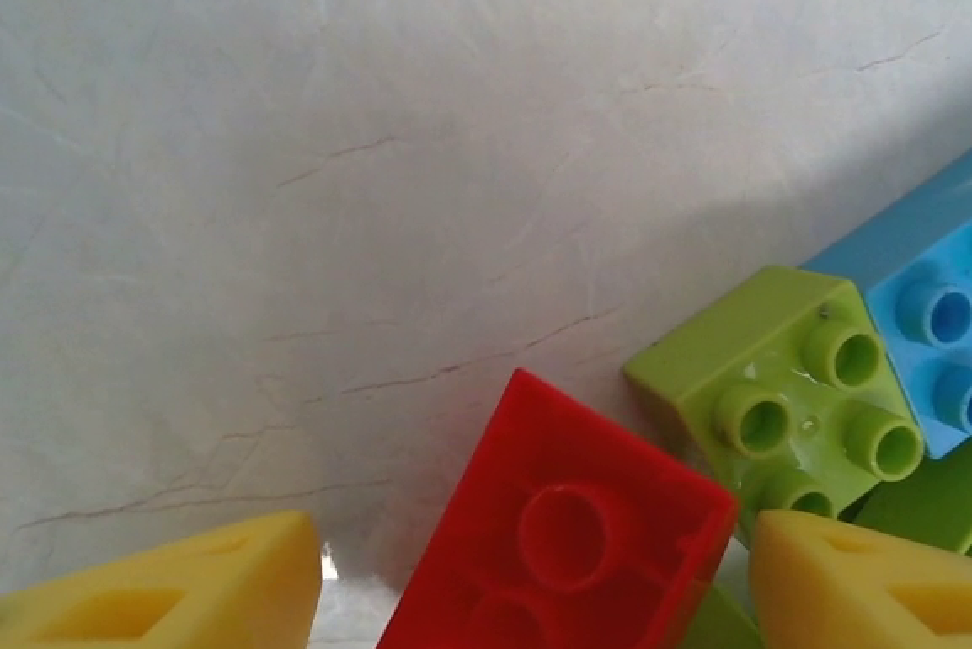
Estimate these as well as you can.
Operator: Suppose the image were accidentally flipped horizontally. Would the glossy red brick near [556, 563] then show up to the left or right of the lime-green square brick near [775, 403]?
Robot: right
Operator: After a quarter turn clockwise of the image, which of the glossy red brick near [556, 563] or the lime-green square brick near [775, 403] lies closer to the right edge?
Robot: the lime-green square brick
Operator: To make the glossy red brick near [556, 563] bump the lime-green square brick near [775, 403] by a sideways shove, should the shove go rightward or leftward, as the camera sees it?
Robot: rightward
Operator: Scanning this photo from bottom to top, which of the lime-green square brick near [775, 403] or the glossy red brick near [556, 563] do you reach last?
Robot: the lime-green square brick
